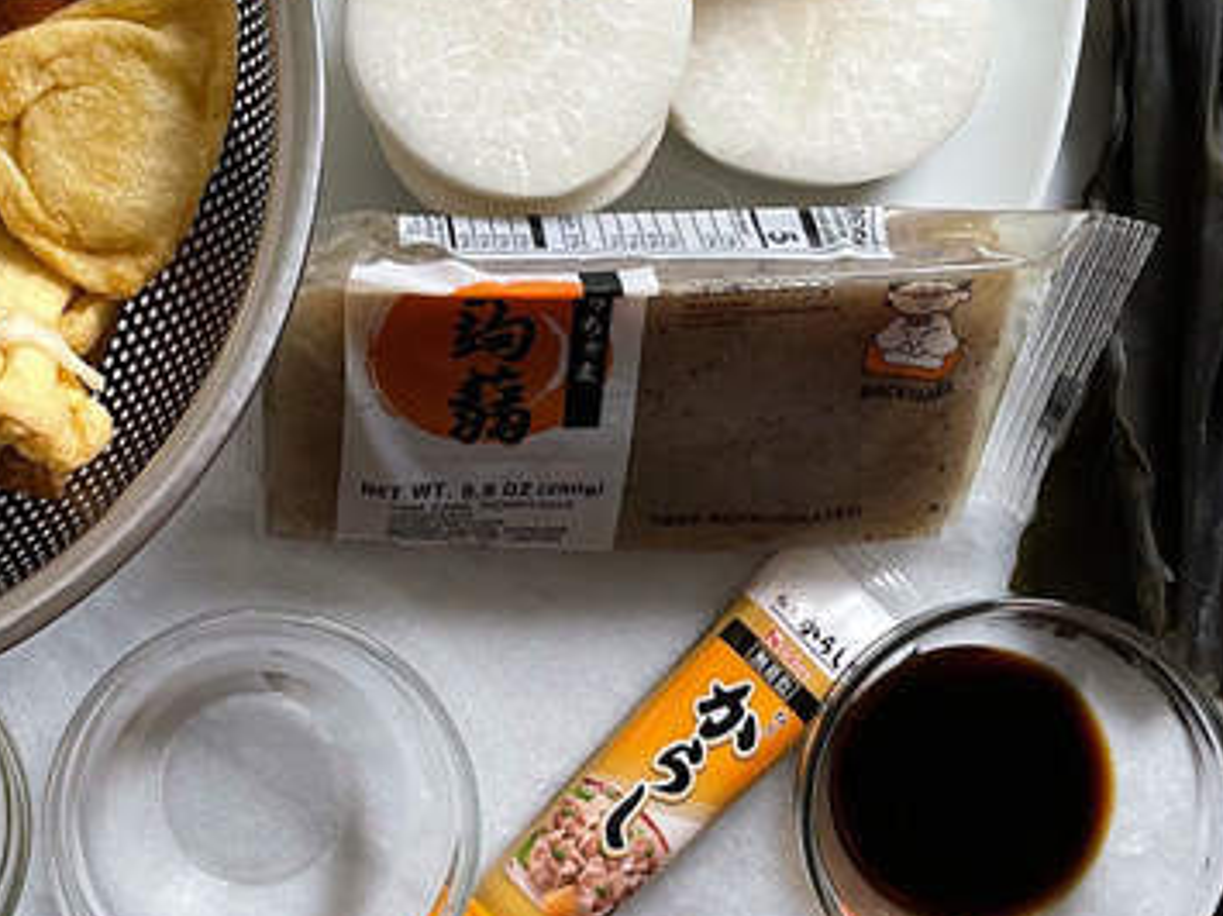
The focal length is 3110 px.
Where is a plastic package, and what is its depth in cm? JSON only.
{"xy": [683, 373], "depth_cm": 56.9}
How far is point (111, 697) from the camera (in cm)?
59.9
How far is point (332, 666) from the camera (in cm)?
60.7
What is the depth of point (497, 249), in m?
0.556
